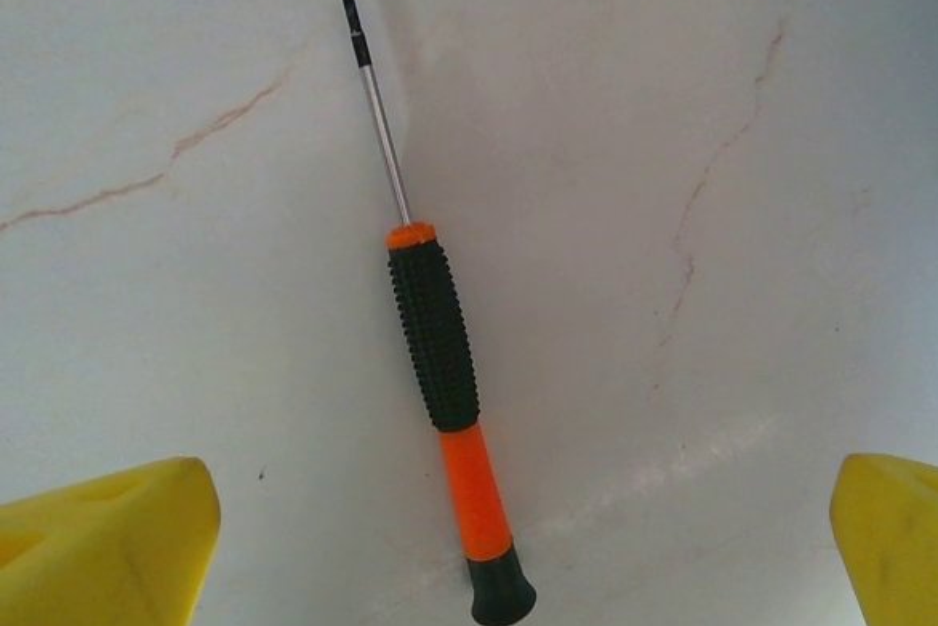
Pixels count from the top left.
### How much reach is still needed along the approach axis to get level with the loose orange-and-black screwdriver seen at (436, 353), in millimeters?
About 46 millimeters along the axis.

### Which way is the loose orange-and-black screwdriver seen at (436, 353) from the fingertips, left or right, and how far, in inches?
0.7 inches left, approximately.

